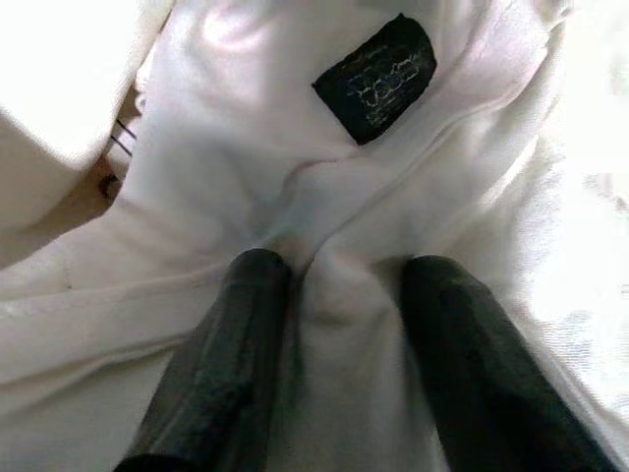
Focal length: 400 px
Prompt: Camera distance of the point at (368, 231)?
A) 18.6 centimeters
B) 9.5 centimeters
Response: B

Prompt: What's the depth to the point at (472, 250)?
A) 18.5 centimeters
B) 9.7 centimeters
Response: B

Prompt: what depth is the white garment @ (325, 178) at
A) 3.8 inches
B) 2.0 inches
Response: A

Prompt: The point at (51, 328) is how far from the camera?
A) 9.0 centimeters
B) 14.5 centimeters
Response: A

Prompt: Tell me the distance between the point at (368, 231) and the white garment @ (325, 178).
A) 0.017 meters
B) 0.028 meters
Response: A

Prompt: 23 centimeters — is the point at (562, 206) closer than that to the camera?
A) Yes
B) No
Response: A

